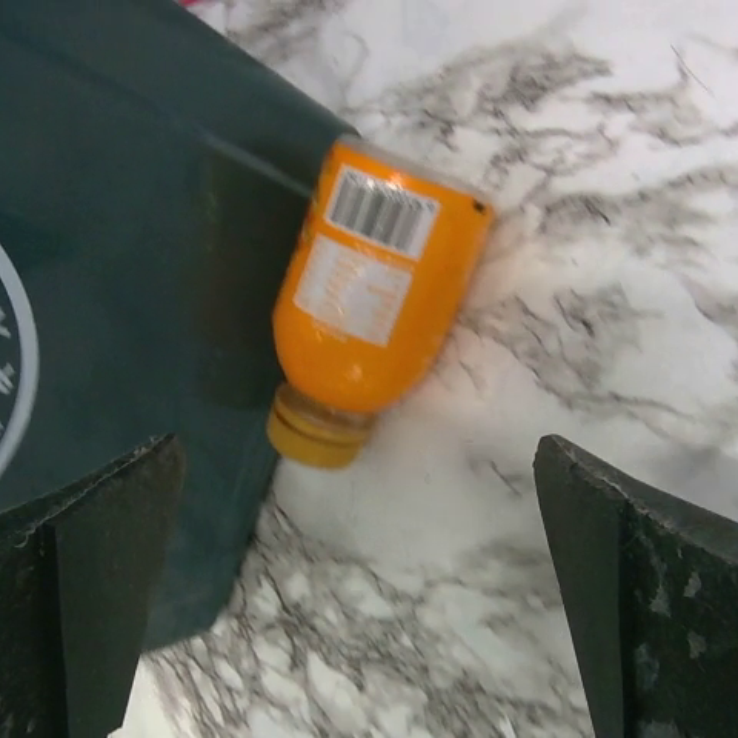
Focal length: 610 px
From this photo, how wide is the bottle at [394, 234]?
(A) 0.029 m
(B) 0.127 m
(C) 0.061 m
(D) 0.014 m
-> C
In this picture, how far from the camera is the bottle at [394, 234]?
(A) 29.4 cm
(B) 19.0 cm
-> B
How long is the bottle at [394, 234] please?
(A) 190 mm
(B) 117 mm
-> B
